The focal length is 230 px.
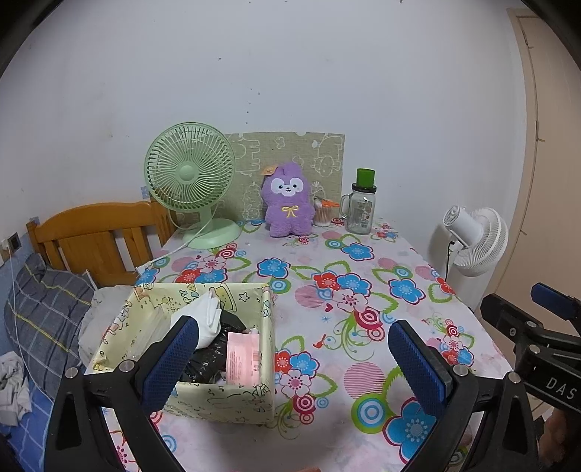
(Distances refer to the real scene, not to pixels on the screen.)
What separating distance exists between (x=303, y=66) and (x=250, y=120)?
0.238 meters

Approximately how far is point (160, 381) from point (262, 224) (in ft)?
2.167

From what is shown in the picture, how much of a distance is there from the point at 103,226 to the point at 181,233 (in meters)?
0.362

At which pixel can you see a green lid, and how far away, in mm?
(365, 178), 594 mm

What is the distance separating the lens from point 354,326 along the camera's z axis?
1.113 ft

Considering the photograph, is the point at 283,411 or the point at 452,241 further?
the point at 452,241

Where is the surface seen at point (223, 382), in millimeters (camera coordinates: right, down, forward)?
(-79, 169, 218)

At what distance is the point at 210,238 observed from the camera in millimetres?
580

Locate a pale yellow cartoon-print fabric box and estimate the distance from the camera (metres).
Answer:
(267,364), 0.181 metres

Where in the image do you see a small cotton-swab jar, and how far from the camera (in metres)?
(322, 213), 0.682 metres

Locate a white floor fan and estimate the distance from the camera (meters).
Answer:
(475, 239), 0.644 meters

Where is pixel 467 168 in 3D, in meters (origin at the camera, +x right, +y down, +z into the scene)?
(0.745, -0.306, 0.728)

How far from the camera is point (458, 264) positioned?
69.8cm

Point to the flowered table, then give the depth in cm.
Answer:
[364, 290], 42.1 cm

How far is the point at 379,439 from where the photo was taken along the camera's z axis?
6.57 inches

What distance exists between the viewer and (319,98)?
23.93 inches

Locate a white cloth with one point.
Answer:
(210,318)

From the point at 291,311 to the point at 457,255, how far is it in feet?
2.416

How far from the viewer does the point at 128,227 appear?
0.668 m

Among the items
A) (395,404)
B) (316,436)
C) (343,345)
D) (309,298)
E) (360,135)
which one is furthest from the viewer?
(360,135)

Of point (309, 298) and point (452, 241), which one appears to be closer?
point (309, 298)

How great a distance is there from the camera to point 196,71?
52.3 centimetres

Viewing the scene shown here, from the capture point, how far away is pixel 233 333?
0.245 meters
